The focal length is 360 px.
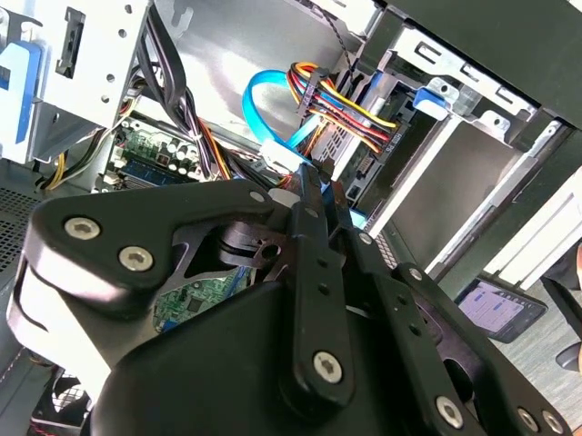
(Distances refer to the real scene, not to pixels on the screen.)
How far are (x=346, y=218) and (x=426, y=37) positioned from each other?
0.289 feet

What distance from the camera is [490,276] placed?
0.454 meters

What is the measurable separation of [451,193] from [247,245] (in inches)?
7.87

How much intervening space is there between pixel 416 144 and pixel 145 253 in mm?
166

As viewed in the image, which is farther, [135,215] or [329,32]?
[329,32]

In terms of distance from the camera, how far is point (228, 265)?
109 millimetres

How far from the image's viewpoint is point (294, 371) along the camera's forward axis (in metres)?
0.060

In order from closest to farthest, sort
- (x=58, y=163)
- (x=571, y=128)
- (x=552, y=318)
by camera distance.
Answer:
1. (x=571, y=128)
2. (x=58, y=163)
3. (x=552, y=318)

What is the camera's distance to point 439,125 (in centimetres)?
19.2

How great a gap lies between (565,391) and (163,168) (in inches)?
103.89

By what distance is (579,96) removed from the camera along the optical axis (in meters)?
0.167

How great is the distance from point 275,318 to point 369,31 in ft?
0.431

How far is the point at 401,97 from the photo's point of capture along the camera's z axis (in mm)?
187

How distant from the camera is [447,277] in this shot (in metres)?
0.217

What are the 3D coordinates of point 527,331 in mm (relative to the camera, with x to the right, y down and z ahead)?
(1185, 579, 1772)

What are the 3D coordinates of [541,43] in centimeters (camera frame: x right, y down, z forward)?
(10.9, -7.5, 15.4)

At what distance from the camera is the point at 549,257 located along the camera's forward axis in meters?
0.437

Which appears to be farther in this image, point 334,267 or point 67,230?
point 334,267

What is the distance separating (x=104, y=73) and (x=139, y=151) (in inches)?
7.08

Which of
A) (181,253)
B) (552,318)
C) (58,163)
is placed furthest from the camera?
(552,318)

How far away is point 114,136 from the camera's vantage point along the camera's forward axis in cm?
31.9

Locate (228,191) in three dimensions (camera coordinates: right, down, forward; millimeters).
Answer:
(-18, -7, 109)

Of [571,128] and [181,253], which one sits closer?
[181,253]
